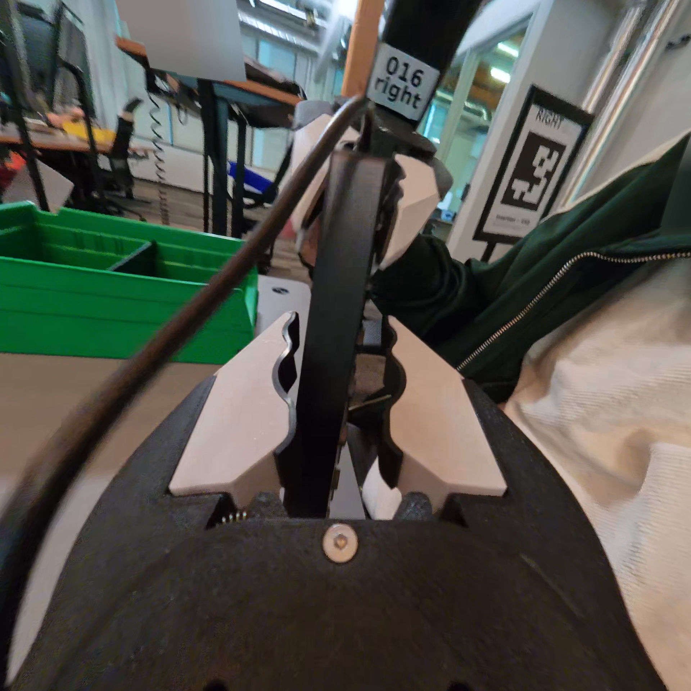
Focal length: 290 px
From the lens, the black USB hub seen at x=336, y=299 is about 106 millimetres away.
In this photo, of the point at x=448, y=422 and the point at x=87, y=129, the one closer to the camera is the point at x=448, y=422.
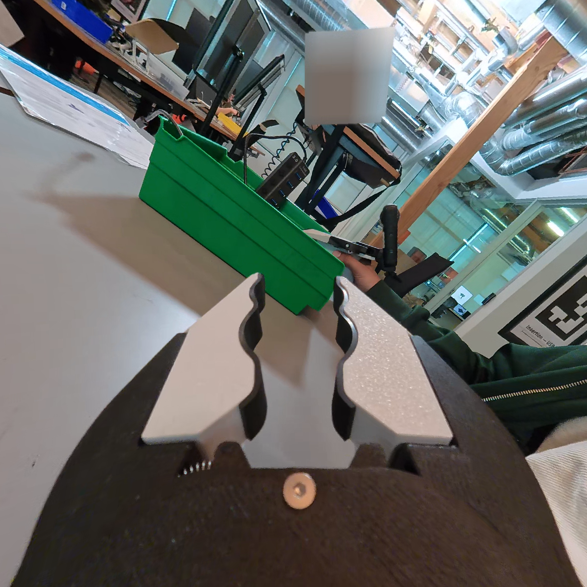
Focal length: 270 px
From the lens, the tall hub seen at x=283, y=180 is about 506 millimetres away.
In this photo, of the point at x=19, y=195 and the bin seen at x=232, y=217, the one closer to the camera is the point at x=19, y=195.
